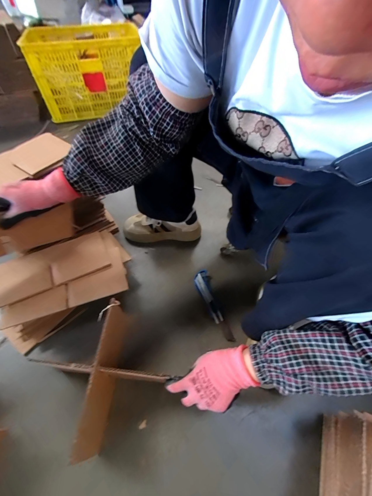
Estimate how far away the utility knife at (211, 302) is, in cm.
58.1
